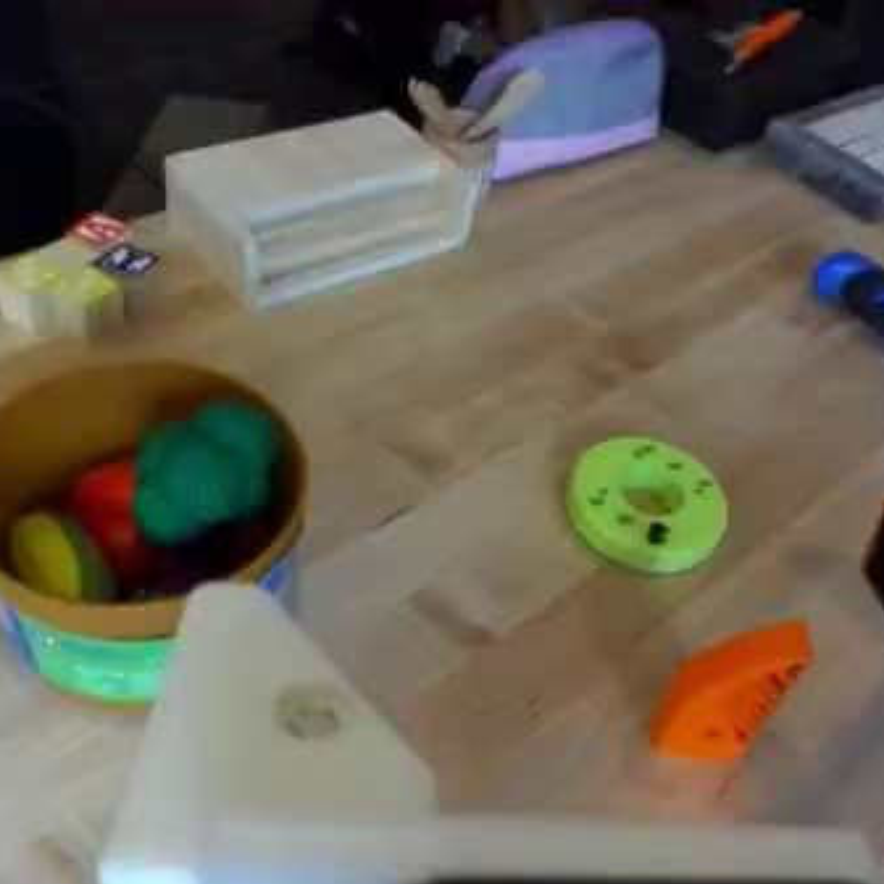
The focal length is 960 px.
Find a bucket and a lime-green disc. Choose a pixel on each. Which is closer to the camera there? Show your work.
Bucket: at (80, 419), depth ≈ 43.4 cm
Lime-green disc: at (645, 501), depth ≈ 54.5 cm
Compare the depths: 43.4 < 54.5
Answer: bucket
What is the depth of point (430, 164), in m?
0.685
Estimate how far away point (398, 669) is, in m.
0.455
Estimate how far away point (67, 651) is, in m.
0.367
